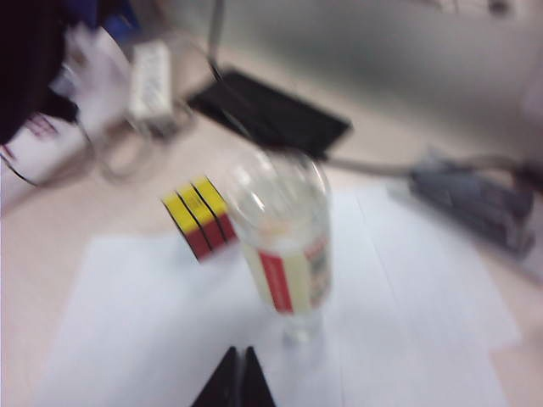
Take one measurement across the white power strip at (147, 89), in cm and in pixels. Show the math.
Physical size ≈ 6.4 cm
Endpoints: (131, 91), (171, 87)
Size in the image = √((171 - 131)² + (91 - 87)²) = 40 px
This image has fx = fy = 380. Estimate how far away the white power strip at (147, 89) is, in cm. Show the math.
Depth = focal length · physical size / size in the image = 380 · 6.4 / 40 = 60.8 cm
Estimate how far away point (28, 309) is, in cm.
43.5
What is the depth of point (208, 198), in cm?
42.7
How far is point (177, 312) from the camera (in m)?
0.412
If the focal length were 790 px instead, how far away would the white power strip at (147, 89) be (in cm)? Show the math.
Depth = focal length · physical size / size in the image = 790 · 6.4 / 40 = 126.4 cm
